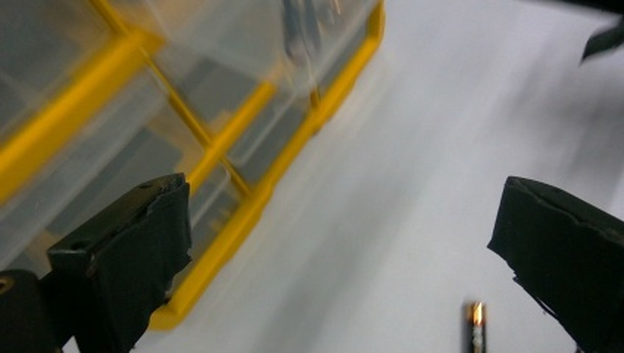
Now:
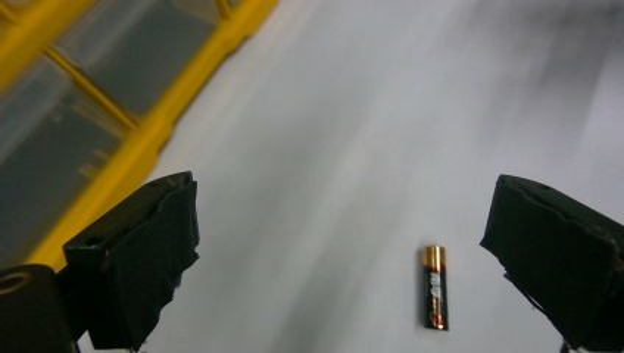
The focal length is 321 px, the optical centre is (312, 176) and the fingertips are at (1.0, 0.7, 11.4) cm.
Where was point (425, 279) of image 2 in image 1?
[468, 331]
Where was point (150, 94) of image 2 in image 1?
[262, 168]
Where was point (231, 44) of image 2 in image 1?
[317, 126]
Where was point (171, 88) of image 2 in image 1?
[275, 163]
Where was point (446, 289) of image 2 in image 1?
[486, 339]
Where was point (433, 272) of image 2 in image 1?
[475, 326]
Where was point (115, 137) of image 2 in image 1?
[235, 200]
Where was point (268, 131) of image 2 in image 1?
[344, 198]
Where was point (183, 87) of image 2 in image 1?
[283, 162]
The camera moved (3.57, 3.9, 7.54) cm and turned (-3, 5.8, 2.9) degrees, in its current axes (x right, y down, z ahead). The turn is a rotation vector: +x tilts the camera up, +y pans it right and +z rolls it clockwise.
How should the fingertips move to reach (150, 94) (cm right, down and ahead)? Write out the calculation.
Match in image 1: (262, 168)
Lens distortion: small
With the camera's turn undone = (262, 168) rotated by (3, -5.8, -2.9) degrees = (227, 154)
Parallax in x = 227 − 150 = 77 px
Pixels from centre = 227 − 312 = -85 px
Depth = (focal length × move right − pixels from centre × move ahead) / parallax = (321 × 3.57 − (-85) × 7.54) / 77 = (1145.97 − (-640.9)) / 77 = 1786.87 / 77 = 23.2 cm
Right of the camera = (x − centre x) × depth / focal length = (150 − 312) × 23.2 / 321 = -11.7 cm
Down from the camera = (y − centre y) × depth / focal length = (94 − 176) × 23.2 / 321 = -5.9 cm
Offset = (right, down, depth) − fingertips = (-11.7, -5.9, 23.2) − (1.0, 0.7, 11.4) = (-12.7, -6.6, 11.8) cm
Would closing now pinch that exact spot? no
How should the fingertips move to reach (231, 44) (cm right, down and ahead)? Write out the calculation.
Match in image 1: (317, 126)
Lens distortion: small
With the camera's turn undone = (317, 126) rotated by (3, -5.8, -2.9) degrees = (281, 109)
Parallax in y = 109 − 44 = 65 px
Pixels from centre = 109 − 176 = -67 px
Depth = (focal length × move down − pixels from centre × move ahead) / parallax = (321 × 3.9 − (-67) × 7.54) / 65 = (1251.9 − (-505.18)) / 65 = 1757.08 / 65 = 27.0 cm
Right of the camera ≈ -6.8 cm
Down from the camera ≈ -11.3 cm
Offset = (right, down, depth) − fingertips = (-6.8, -11.3, 27.0) − (1.0, 0.7, 11.4) = (-7.8, -12.0, 15.6) cm
Would closing now pinch that exact spot? no
